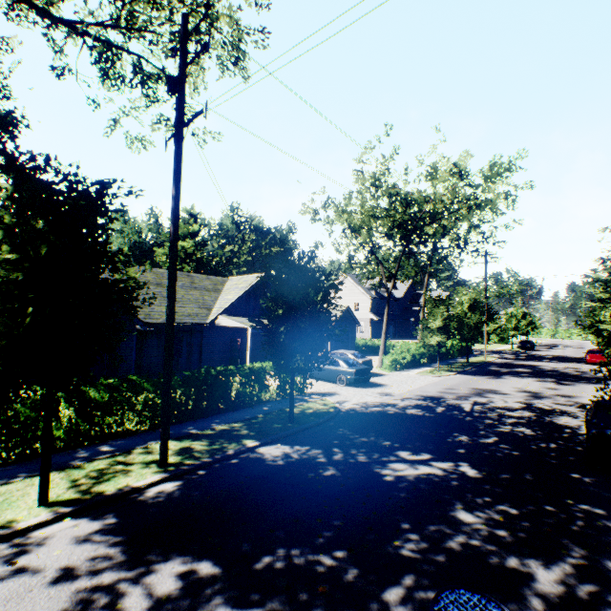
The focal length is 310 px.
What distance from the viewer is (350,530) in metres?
5.76

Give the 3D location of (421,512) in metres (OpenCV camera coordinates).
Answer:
(2.41, 4.30, 6.36)

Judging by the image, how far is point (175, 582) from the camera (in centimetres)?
453

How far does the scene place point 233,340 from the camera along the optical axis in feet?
79.3

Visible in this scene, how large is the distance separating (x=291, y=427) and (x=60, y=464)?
21.4 ft

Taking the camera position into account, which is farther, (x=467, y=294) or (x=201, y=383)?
(x=467, y=294)

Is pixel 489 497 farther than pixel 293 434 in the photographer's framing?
No

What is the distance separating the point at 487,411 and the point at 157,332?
1943cm

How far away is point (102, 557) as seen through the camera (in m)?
4.98

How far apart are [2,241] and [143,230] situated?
75.6 m

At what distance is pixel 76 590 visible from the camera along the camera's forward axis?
4359 millimetres

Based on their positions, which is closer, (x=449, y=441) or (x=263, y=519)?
(x=263, y=519)

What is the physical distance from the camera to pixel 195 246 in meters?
56.9

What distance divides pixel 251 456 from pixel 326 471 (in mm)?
2203

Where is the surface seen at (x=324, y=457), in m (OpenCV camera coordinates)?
(0.54, 4.38, 8.79)

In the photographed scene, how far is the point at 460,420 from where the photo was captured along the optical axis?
1246 centimetres

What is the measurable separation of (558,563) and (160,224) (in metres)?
78.8

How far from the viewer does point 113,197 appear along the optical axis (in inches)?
248

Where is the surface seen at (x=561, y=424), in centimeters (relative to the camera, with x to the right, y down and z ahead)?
(1042, 483, 1241)

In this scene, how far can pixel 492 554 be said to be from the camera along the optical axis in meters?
5.25

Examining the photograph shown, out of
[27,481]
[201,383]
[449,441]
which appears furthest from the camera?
[201,383]

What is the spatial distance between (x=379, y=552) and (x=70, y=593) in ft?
15.4

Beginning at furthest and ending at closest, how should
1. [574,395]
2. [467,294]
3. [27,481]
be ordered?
[467,294], [574,395], [27,481]
